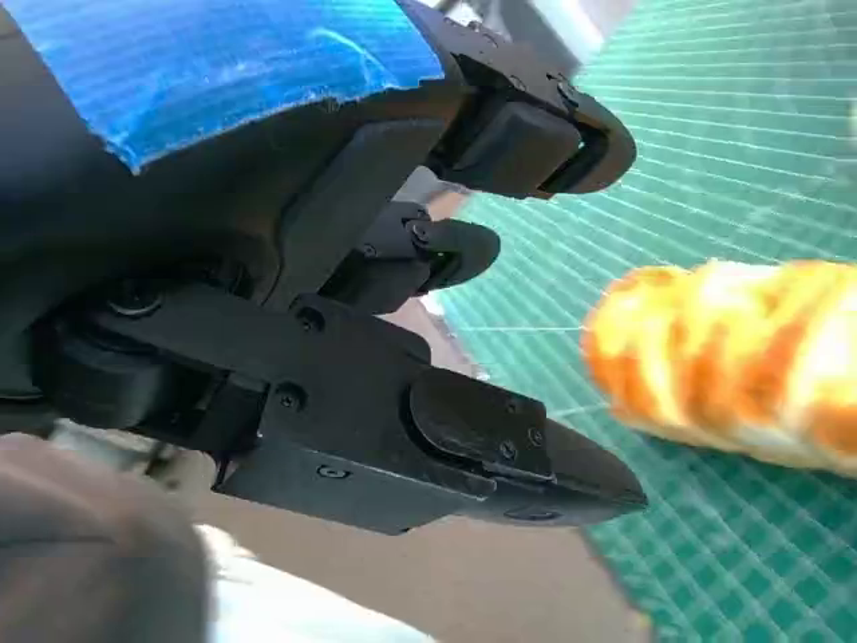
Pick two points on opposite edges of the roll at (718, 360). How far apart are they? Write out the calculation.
Physical span ≈ 5.9 cm
Edges: (718, 260), (718, 449)
Apparent span = 449 - 260 = 189 px
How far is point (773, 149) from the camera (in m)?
0.233
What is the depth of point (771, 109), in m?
0.247
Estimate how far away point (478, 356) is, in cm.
31.6
